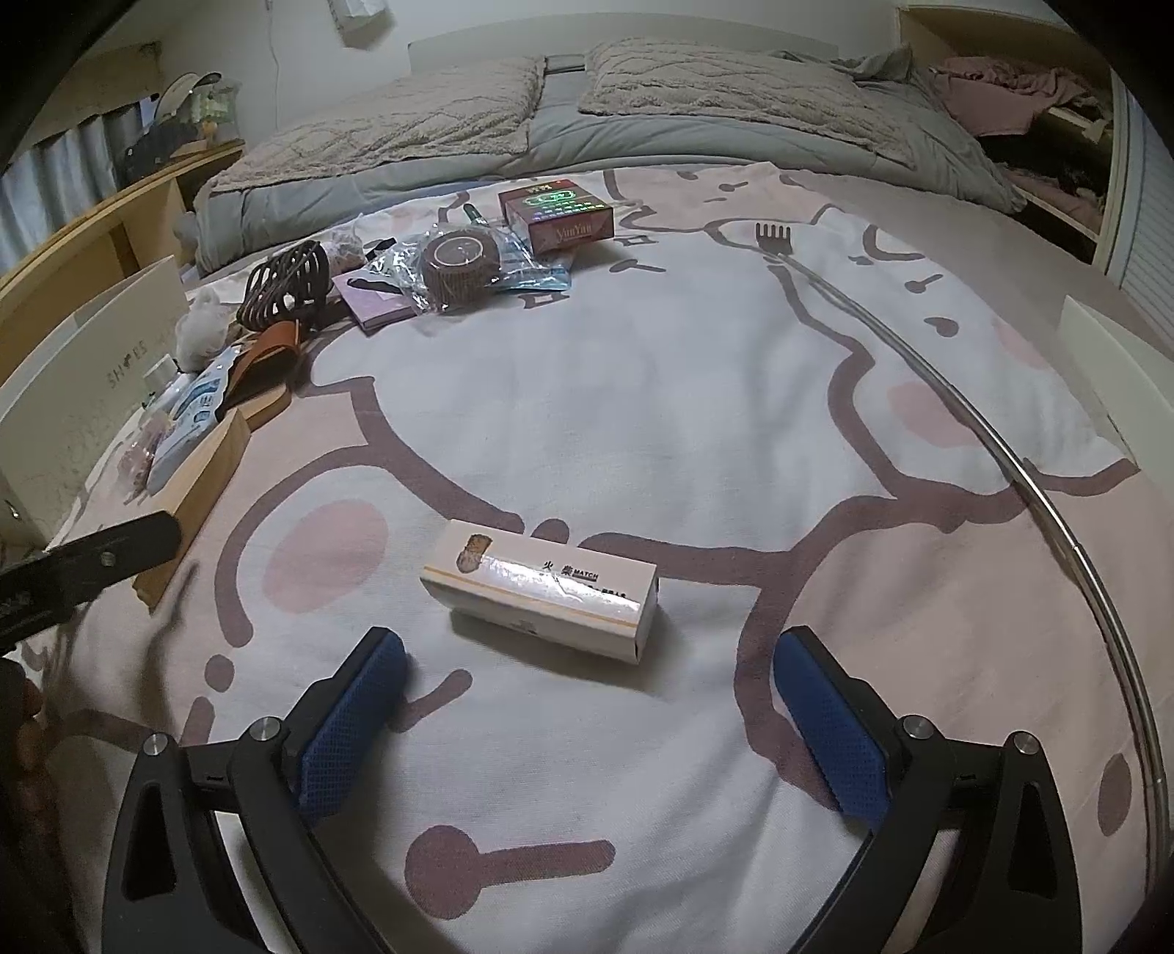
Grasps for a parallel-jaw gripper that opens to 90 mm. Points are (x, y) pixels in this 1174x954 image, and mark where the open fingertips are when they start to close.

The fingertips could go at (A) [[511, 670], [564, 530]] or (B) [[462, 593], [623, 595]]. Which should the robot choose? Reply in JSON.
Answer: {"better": "A", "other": "too_narrow"}

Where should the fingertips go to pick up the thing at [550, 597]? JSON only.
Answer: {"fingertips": [[505, 671], [569, 528]]}

